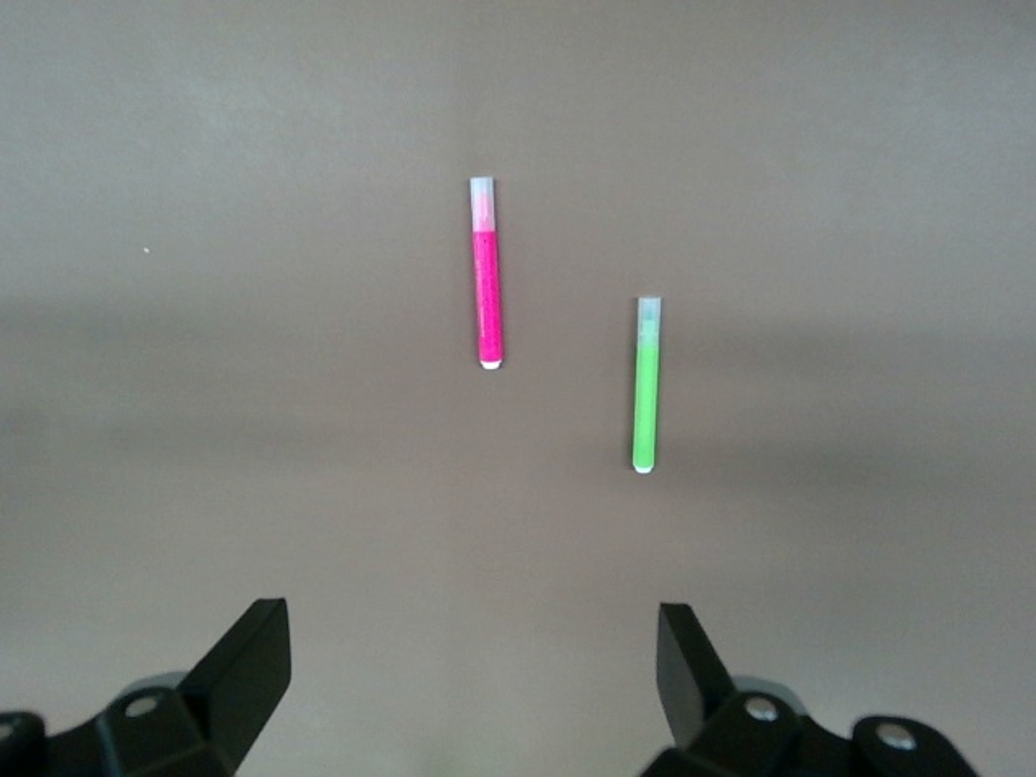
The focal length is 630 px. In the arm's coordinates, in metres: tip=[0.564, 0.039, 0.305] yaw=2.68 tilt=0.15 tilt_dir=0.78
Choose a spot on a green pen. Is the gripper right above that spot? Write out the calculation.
Green pen: at (649, 306)
Spot straight below the gripper: (523, 363)
Offset right in the picture ≈ 0.090 m
Offset up in the picture ≈ 0.042 m
Picture right, in the arm's axes = (cos(yaw), sin(yaw)) = (cos(2.68), sin(2.68)) = (-0.895, 0.445)
Picture up, in the arm's axes = (-sin(yaw), cos(yaw)) = (-0.445, -0.895)
Move = offset right × picture right + offset up × picture up = 0.090 × (-0.895, 0.445) + 0.042 × (-0.445, -0.895) = (-0.099, 0.002) m
Target = tip + move = (0.564, 0.039) + (-0.099, 0.002) = (0.465, 0.041) m
Distance to move = √((-0.099)² + 0.002²) = 0.099 m
Lined up (within 0.02 m)? 0.099 ≥ 0.02, so no
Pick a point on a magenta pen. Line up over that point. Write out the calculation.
Magenta pen: at (483, 214)
Spot straight below the gripper: (523, 363)
Offset right in the picture ≈ -0.027 m
Offset up in the picture ≈ 0.106 m
Picture right, in the arm's axes = (cos(yaw), sin(yaw)) = (cos(2.68), sin(2.68)) = (-0.895, 0.445)
Picture up, in the arm's axes = (-sin(yaw), cos(yaw)) = (-0.445, -0.895)
Move = offset right × picture right + offset up × picture up = -0.027 × (-0.895, 0.445) + 0.106 × (-0.445, -0.895) = (-0.023, -0.107) m
Target = tip + move = (0.564, 0.039) + (-0.023, -0.107) = (0.541, -0.068) m
Distance to move = √((-0.023)² + (-0.107)²) = 0.109 m
Lined up before the move (within 0.02 m)? 0.109 ≥ 0.02, so no
